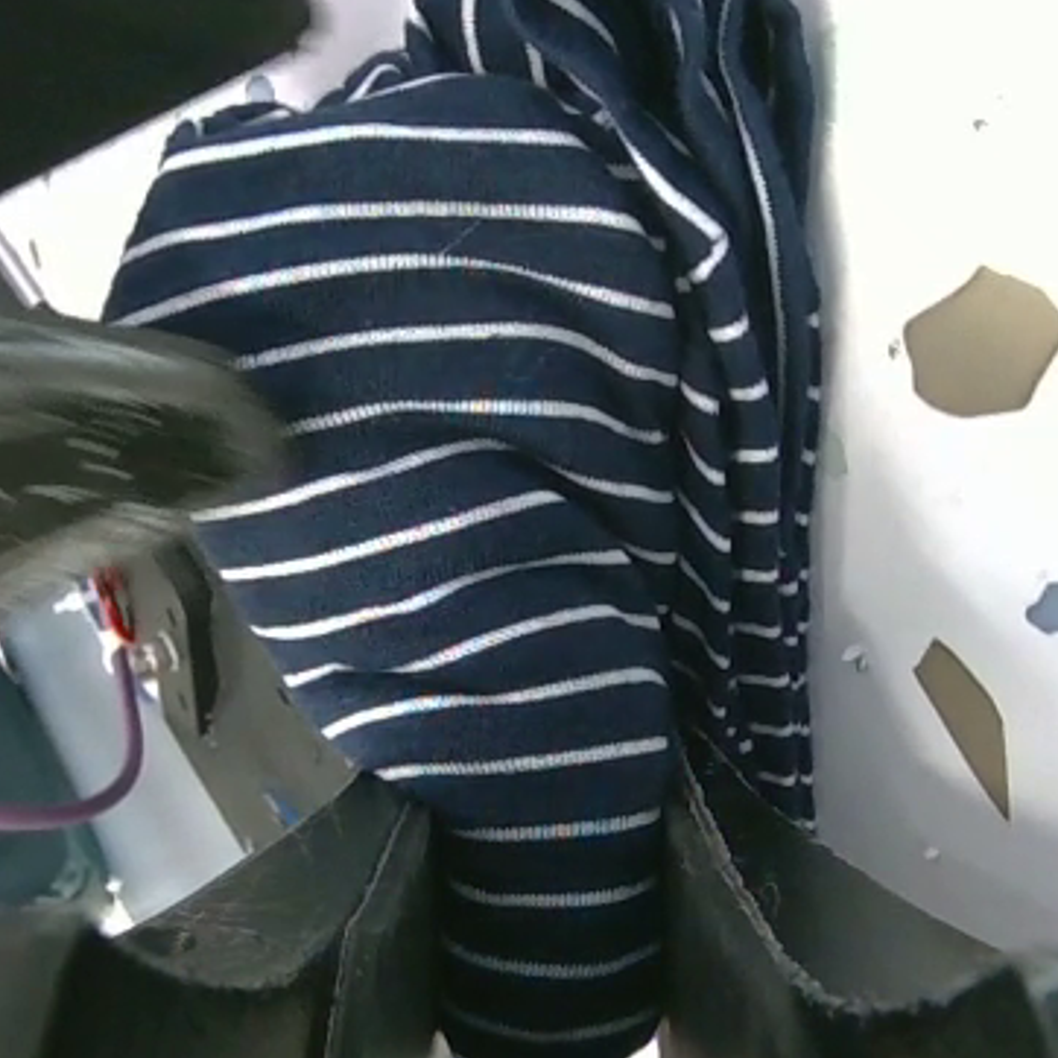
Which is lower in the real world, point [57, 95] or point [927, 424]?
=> point [927, 424]
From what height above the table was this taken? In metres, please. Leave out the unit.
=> 0.085
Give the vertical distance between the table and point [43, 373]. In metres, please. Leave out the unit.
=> 0.066
